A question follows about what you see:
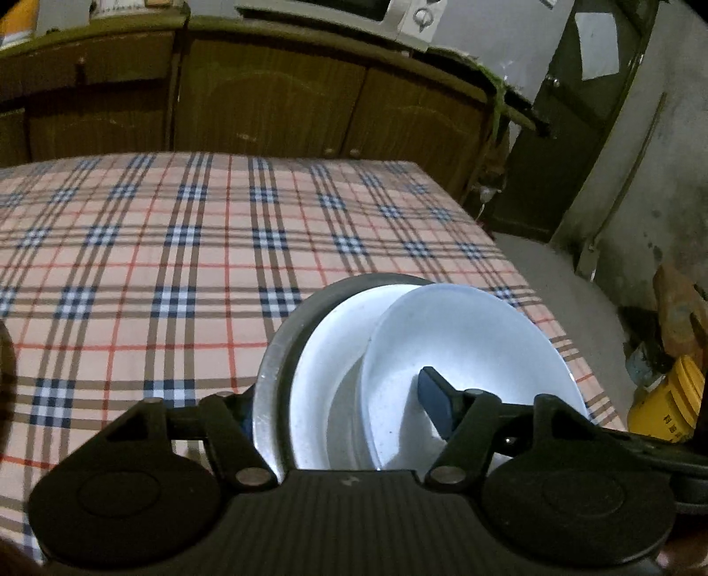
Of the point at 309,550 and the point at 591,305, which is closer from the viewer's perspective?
the point at 309,550

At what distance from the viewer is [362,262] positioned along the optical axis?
38.9cm

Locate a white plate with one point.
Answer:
(327, 354)

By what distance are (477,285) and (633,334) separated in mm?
2087

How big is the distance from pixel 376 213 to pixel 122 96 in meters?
0.580

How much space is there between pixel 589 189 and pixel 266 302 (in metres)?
2.375

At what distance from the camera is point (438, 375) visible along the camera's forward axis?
13.5 centimetres

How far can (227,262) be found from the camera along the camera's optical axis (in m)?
0.320

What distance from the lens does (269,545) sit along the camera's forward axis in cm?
4.2

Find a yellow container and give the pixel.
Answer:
(664,398)

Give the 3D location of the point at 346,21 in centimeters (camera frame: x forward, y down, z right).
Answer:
(52.7, -61.5, -1.6)

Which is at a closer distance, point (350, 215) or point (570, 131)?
point (350, 215)

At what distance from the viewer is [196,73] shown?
475 mm

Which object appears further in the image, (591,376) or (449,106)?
(449,106)

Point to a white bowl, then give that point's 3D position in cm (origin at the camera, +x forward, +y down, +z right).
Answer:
[478,336], at (16.3, 1.8, 6.5)

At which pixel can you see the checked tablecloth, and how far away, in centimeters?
(176, 244), 31.3 centimeters

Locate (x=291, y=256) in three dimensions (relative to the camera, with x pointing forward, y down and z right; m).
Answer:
(0.358, -0.051, -0.068)

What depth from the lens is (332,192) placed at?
19.39 inches

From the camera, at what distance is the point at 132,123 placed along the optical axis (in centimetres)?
49.9

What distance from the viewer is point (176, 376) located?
0.216 m

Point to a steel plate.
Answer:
[270,377]

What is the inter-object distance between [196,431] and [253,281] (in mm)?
239
